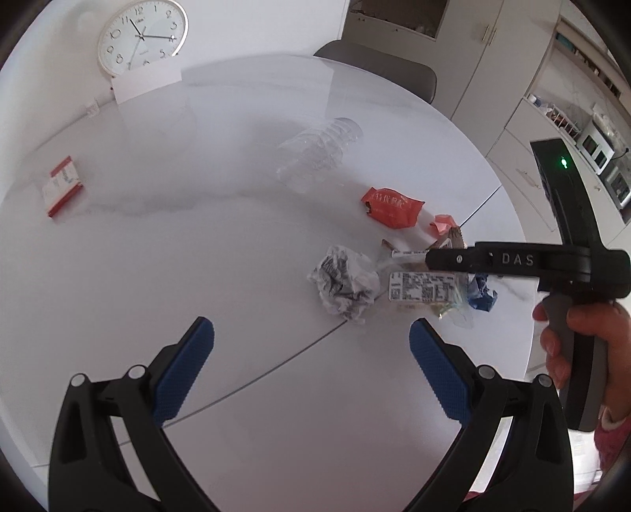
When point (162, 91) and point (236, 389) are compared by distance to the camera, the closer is point (236, 389).
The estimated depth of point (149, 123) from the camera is 328 mm.
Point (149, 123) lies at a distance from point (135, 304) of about 358 mm.
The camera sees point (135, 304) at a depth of 181 mm.
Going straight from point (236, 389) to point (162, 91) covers 638 mm.
